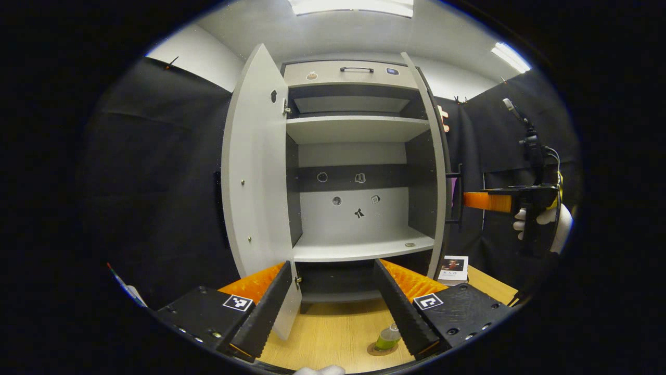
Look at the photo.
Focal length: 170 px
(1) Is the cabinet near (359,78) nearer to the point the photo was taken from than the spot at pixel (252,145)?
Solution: no
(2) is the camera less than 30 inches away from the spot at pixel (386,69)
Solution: yes
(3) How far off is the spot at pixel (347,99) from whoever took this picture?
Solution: It's about 52.1 centimeters away.
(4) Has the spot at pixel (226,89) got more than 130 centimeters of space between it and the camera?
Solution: no
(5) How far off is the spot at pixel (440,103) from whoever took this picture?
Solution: About 85.8 centimeters.
